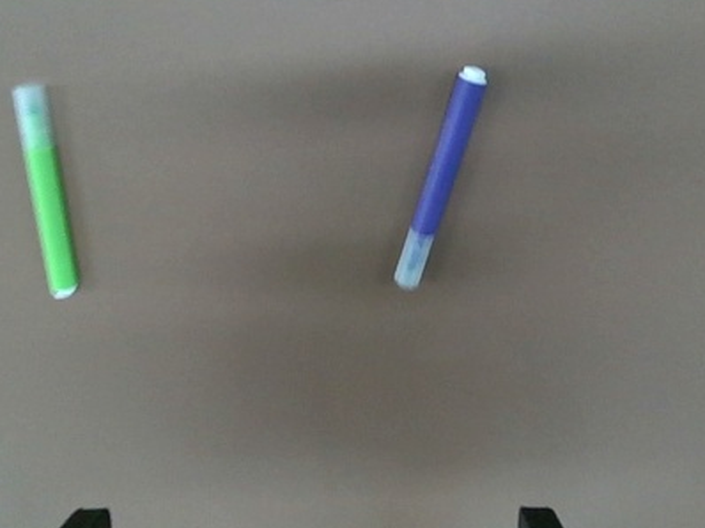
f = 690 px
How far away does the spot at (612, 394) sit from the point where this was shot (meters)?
That's 0.441m.
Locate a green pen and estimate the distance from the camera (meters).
(45, 190), 0.408m
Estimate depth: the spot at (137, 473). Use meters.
0.507m from the camera.
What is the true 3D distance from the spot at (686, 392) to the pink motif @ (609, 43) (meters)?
This photo doesn't show any pink motif.
